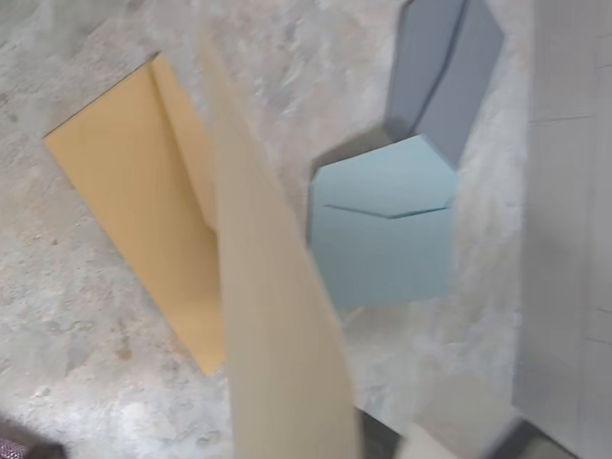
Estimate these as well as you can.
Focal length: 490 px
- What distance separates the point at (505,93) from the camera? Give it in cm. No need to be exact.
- 64 cm
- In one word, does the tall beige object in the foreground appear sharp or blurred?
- Blurred
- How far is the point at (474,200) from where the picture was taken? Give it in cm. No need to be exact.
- 62 cm
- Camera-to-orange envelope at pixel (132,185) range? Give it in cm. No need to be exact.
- 33 cm
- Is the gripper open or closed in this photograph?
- This cannot be clearly determined.
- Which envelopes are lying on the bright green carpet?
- None; the surface is mottled grey.
